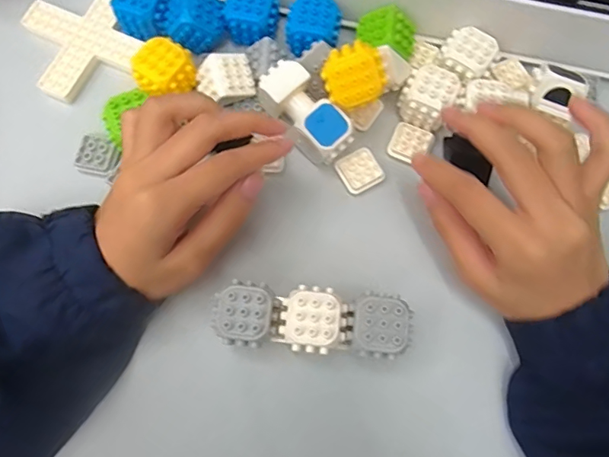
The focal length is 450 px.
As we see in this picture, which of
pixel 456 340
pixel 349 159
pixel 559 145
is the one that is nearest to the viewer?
pixel 559 145

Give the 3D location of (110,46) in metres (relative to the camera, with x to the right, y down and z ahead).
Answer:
(-0.143, -0.134, 0.336)

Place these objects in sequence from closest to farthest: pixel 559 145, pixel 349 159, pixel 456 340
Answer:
pixel 559 145, pixel 456 340, pixel 349 159

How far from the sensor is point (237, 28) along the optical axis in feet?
1.046

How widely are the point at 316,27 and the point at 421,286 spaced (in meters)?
0.188

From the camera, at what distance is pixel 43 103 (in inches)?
13.48

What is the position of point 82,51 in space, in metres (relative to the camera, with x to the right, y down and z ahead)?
(-0.162, -0.130, 0.332)

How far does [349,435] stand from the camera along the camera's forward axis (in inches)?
11.19

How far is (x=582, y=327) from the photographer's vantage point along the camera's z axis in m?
0.244

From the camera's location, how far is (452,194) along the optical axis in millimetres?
244

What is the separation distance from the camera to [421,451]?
27.5 centimetres

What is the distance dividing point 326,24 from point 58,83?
0.642ft

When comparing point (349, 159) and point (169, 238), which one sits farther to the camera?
point (349, 159)

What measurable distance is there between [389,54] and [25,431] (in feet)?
1.012

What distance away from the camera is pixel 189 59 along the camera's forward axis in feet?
1.005

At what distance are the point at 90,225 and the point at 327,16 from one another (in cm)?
20.7

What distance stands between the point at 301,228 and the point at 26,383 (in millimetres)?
181

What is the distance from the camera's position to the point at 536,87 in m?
0.305

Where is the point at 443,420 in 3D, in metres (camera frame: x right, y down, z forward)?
(0.085, 0.117, 0.277)

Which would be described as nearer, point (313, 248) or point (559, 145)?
point (559, 145)

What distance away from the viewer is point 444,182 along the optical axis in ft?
0.813

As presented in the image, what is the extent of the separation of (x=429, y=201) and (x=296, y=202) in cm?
9.2

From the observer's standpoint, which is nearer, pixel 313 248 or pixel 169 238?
pixel 169 238
